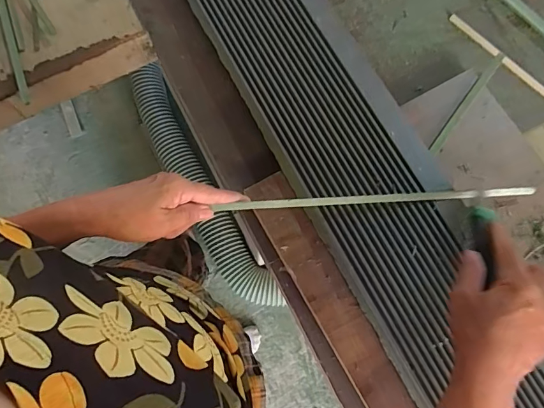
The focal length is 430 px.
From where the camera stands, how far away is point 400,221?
0.465m

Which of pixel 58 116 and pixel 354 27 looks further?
pixel 58 116

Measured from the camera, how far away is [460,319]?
362 millimetres

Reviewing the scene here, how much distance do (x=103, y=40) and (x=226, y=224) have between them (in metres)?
0.776

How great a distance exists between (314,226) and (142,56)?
349mm

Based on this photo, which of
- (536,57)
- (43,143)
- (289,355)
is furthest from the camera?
(43,143)

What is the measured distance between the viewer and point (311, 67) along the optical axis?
51.1 cm

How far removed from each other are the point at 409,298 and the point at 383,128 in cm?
19.0

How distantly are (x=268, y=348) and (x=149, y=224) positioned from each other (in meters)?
0.970

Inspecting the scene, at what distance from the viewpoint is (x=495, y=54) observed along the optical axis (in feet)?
1.755

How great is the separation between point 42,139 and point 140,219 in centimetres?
120.2

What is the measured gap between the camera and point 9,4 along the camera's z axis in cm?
56.3

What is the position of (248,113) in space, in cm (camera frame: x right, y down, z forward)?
(-2.9, -11.1, 51.9)

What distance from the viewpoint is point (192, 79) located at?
1.782 feet

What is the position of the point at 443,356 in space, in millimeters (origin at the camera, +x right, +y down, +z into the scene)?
(167, 149, 426)

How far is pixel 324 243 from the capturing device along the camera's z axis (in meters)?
0.475

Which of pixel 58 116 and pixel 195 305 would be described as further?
pixel 58 116

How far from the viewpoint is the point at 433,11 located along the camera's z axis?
22.02 inches

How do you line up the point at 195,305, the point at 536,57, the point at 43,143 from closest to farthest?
1. the point at 195,305
2. the point at 536,57
3. the point at 43,143

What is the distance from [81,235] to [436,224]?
0.354 m

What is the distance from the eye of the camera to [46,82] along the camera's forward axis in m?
0.551

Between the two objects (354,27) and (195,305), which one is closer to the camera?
(195,305)

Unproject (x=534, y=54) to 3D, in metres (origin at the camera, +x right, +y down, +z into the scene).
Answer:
(0.322, -0.184, 0.547)
